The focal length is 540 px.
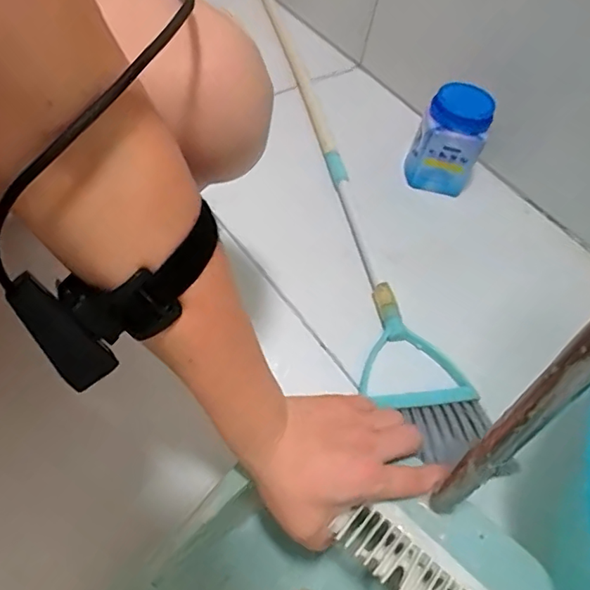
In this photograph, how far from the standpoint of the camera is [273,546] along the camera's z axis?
0.435m

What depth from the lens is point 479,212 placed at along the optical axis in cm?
83.9

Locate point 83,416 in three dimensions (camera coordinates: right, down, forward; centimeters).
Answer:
(-18.1, 10.4, 44.8)

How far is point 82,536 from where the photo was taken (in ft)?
1.411

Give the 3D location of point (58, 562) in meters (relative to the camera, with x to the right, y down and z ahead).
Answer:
(-0.191, 0.216, 0.420)

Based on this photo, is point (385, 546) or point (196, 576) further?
point (196, 576)

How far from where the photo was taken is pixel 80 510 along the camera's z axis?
17.15 inches

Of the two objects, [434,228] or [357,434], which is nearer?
[357,434]

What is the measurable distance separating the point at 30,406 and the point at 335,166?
470 millimetres

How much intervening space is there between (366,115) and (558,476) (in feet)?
2.021

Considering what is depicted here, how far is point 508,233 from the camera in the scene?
797 millimetres

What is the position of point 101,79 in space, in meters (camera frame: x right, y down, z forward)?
(-0.080, -0.089, 0.219)

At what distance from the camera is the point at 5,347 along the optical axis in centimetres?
43.7

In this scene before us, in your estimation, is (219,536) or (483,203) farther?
(483,203)

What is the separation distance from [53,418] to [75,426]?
0.020 metres

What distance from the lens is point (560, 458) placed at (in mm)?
627

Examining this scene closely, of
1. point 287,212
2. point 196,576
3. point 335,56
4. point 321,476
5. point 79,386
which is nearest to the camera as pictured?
point 79,386

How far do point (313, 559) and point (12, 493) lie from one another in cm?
25.4

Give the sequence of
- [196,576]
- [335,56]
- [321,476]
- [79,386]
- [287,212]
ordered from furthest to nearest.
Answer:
[335,56], [287,212], [196,576], [321,476], [79,386]

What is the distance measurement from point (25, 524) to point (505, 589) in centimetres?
36.4

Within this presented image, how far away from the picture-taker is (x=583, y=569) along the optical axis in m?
0.457

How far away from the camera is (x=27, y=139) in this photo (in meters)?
0.218

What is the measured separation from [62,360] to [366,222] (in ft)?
2.444
